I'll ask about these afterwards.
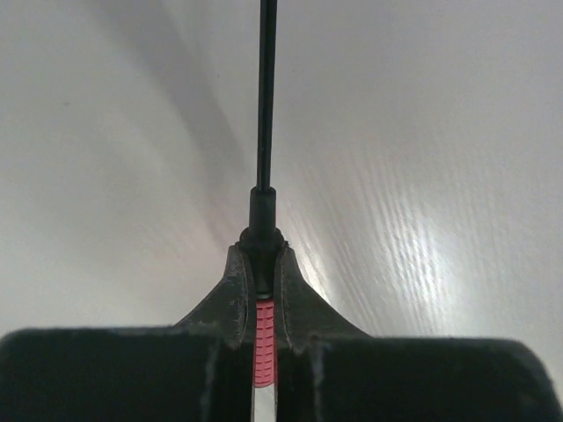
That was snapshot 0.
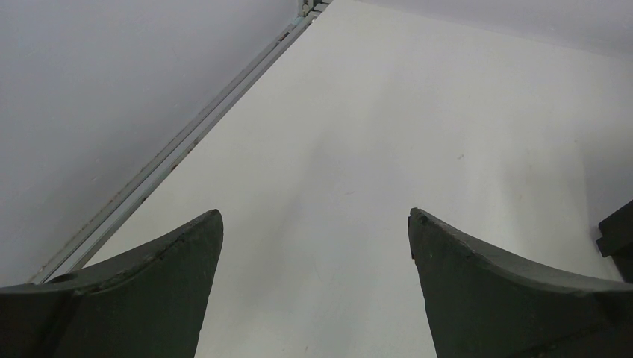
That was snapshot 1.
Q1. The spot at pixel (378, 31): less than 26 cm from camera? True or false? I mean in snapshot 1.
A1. False

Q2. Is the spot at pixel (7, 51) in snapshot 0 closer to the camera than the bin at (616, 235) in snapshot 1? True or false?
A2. True

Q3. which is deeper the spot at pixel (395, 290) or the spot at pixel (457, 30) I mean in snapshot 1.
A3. The spot at pixel (457, 30)

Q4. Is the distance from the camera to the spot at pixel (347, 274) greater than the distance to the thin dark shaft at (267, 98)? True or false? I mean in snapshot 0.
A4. True

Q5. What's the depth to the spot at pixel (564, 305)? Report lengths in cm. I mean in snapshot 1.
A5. 5.8 cm

